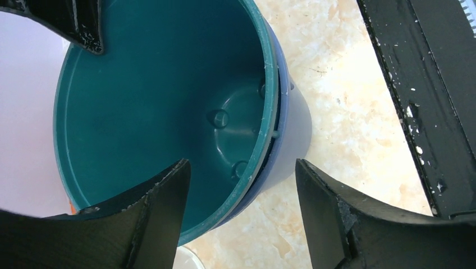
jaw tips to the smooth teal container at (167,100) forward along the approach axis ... 20.9 centimetres
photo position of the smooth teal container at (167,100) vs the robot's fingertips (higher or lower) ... higher
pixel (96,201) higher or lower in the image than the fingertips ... lower
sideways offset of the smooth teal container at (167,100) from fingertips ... 11.9 centimetres left
